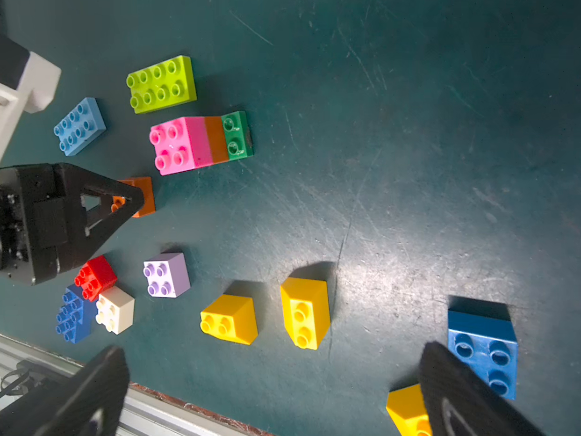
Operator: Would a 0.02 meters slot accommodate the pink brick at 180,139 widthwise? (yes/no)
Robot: No.
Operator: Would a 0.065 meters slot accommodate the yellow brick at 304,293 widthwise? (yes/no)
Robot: Yes.
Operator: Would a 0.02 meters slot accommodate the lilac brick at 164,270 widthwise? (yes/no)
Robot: No.
